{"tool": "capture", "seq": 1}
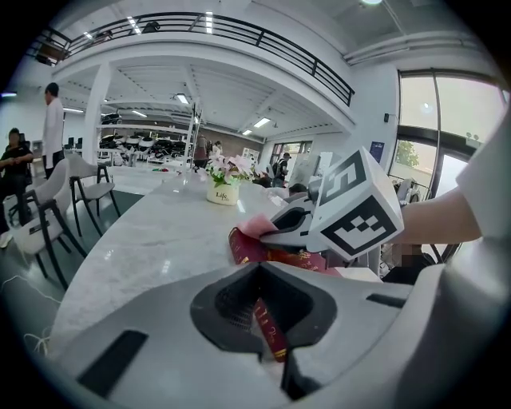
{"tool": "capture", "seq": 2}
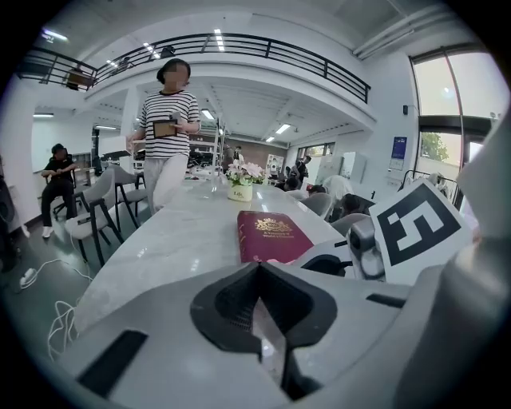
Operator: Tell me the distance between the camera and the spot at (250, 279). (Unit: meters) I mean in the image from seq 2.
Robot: 0.088 metres
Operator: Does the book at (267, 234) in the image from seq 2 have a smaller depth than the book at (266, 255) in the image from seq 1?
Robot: no
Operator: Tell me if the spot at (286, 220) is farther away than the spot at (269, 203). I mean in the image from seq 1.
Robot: no
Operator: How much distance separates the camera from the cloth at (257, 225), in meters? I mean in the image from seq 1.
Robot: 0.197 metres
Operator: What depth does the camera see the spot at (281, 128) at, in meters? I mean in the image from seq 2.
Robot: 3.827 metres
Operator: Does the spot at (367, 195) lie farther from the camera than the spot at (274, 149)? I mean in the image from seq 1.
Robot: no
